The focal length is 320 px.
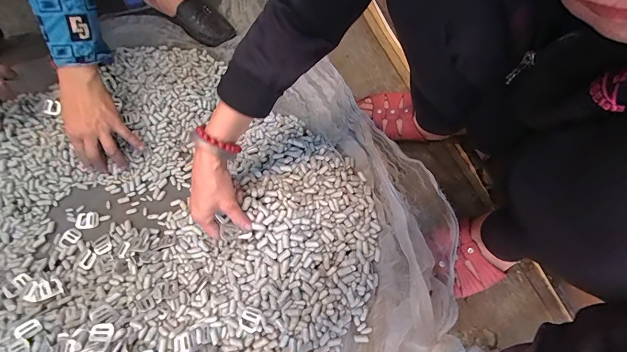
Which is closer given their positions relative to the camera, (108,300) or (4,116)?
(108,300)

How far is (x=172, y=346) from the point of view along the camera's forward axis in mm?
420

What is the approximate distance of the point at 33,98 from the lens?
599mm

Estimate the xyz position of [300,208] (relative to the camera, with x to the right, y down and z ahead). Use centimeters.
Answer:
(-1.9, 4.9, 48.0)

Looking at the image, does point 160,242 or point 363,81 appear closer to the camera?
point 160,242

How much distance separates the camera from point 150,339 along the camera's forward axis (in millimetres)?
415

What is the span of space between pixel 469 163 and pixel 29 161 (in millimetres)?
763

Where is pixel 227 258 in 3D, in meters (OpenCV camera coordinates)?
(-0.128, 0.124, 0.480)

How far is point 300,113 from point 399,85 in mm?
215

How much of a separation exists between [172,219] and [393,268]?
1.183 ft

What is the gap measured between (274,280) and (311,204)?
123mm

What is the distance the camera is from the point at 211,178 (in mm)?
399

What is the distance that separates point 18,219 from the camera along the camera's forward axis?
51.6 cm

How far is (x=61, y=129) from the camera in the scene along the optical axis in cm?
55.3

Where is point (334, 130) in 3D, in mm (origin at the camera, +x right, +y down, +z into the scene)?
(38, -84, 594)

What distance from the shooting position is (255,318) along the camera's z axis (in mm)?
440

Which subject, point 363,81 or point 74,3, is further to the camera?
point 363,81

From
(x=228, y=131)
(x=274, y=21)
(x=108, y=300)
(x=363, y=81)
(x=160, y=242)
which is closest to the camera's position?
(x=274, y=21)

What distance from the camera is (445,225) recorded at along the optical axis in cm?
47.6

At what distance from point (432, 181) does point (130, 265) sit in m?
0.46

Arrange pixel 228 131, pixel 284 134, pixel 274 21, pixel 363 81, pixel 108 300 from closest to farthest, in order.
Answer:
pixel 274 21, pixel 228 131, pixel 108 300, pixel 284 134, pixel 363 81

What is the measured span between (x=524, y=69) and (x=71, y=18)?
1.781 feet

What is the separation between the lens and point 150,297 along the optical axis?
1.474 ft
